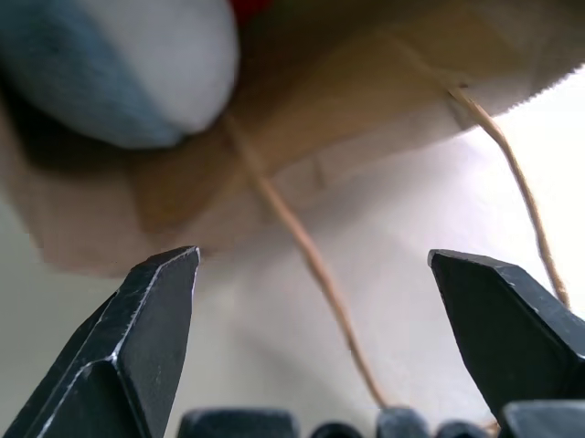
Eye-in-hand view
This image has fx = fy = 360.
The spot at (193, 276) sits 0.098 meters from the camera.
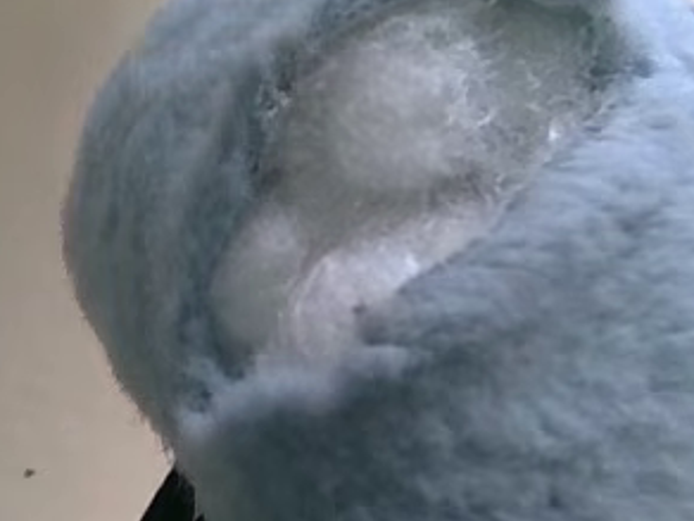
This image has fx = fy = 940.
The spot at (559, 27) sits 0.065 meters from the camera.
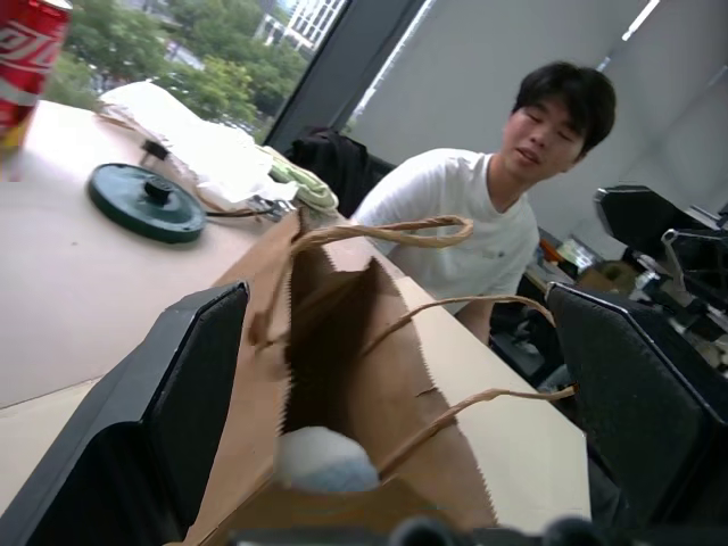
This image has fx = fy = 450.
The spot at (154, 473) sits 0.063 meters from the camera.
